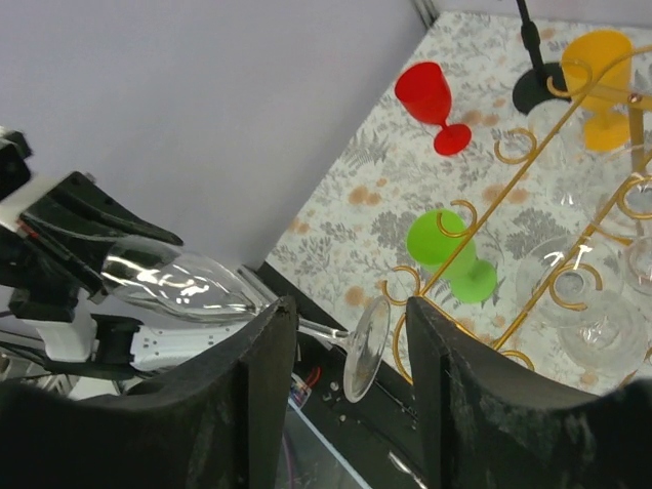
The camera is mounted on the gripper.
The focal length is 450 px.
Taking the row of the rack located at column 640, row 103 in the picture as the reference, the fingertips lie below it.
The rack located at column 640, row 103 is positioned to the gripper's right.
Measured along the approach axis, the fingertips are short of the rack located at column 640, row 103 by 22cm.
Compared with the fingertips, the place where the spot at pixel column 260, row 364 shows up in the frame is lower.
